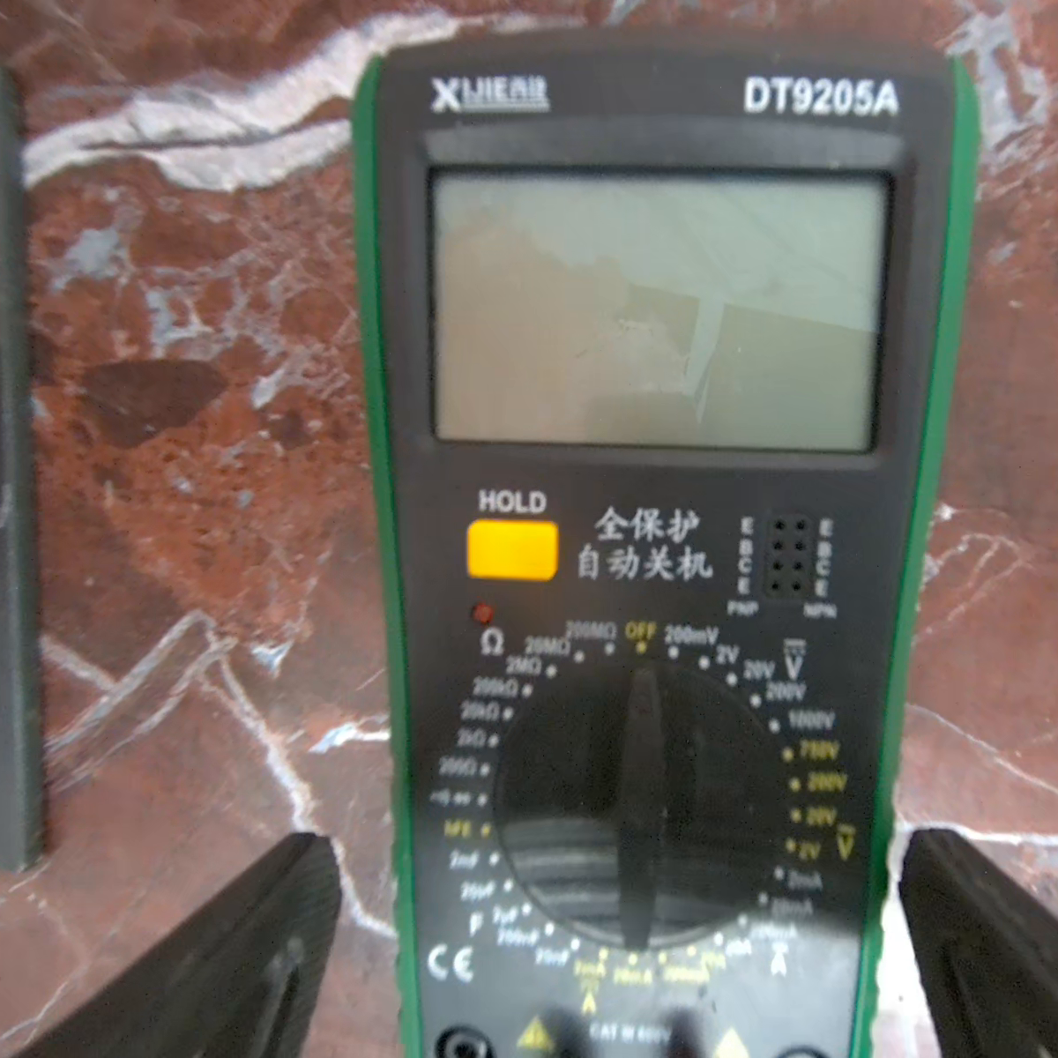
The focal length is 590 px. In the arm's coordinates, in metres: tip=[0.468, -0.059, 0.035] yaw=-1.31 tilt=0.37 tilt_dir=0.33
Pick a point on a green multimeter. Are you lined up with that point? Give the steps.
Green multimeter: at (655, 550)
Going straight down, the gripper lands at: (617, 862)
Gap right in the image ≈ 0.006 m
Gap up in the image ≈ 0.048 m
Image right, in the arm's axes = (cos(yaw), sin(yaw)) = (cos(-1.31), sin(-1.31)) = (0.258, -0.966)
Image up, in the arm's axes = (-sin(yaw), cos(yaw)) = (0.966, 0.258)
Move = gap right × image right + gap up × image up = 0.006 × (0.258, -0.966) + 0.048 × (0.966, 0.258) = (0.048, 0.007) m
Goal = tip + move = (0.468, -0.059) + (0.048, 0.007) = (0.516, -0.052) m
Length of the move = √(0.048² + 0.007²) = 0.049 m
Lined up (within 0.02 m)? 0.049 ≥ 0.02, so no
